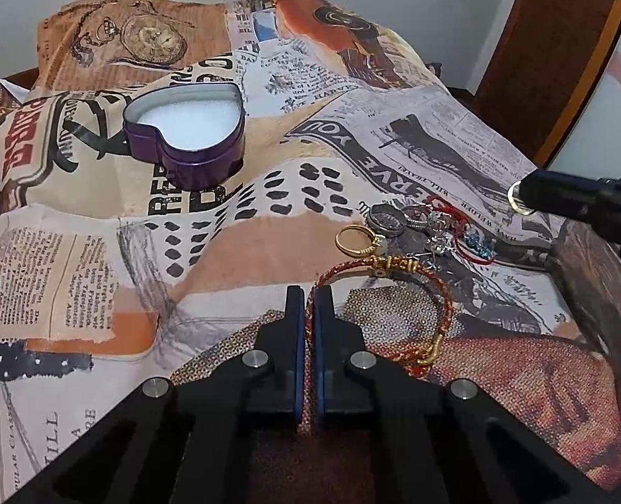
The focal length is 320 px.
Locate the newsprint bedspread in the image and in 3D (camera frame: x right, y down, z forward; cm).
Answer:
[47, 275], at (-14.7, 1.8, 13.6)

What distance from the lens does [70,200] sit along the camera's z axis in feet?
0.583

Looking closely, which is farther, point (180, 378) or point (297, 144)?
point (297, 144)

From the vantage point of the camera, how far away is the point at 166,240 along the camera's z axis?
0.591 feet

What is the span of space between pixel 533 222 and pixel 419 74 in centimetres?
43.3

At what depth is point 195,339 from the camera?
0.369 ft

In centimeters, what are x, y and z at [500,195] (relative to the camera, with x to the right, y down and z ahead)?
(15.3, -4.2, 22.4)

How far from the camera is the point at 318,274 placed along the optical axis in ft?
0.464

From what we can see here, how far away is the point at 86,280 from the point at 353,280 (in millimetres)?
140

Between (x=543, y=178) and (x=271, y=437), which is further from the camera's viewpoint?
(x=543, y=178)

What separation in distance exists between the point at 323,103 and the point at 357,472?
0.899 ft

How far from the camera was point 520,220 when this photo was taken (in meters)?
0.194

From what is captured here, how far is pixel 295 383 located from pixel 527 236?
0.586 ft

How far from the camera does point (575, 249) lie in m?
0.201

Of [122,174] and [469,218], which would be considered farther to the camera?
[122,174]

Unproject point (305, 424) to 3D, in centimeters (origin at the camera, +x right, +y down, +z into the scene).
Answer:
(-0.2, 5.3, 8.9)

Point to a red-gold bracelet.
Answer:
[384,291]

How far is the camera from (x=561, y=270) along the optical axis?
139mm

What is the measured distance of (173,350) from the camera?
0.114m
